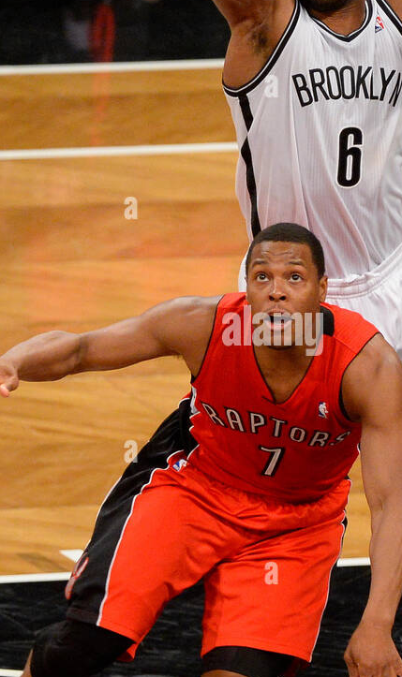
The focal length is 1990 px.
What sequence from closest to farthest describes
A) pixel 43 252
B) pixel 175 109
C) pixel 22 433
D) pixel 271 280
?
pixel 271 280
pixel 22 433
pixel 43 252
pixel 175 109

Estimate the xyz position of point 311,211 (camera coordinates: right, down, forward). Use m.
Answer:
(0.26, -0.30, 4.69)

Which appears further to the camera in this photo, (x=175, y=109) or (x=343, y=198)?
(x=175, y=109)

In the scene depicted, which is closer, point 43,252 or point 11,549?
point 11,549

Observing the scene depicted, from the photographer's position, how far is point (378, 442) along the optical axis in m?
4.08

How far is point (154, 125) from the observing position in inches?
373

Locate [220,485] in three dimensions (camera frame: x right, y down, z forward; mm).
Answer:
(43, 320, 4320)

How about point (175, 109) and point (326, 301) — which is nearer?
point (326, 301)

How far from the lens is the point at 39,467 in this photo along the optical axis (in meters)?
6.36

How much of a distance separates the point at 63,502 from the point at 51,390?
3.18 ft

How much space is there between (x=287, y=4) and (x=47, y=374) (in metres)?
1.07

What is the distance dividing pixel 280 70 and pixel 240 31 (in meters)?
0.13

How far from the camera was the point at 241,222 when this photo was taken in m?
8.35

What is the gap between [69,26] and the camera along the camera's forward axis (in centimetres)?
1102

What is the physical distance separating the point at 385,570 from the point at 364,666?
8.6 inches

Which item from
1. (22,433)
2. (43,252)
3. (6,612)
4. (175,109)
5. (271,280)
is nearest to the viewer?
(271,280)

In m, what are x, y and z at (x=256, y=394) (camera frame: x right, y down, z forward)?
(0.12, 0.12, 4.18)

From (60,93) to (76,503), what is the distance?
418 cm

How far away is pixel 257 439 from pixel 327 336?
27 centimetres

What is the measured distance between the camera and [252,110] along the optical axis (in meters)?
4.66

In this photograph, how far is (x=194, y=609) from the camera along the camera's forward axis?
220 inches

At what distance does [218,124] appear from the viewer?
9484mm

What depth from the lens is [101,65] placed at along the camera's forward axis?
33.9 feet
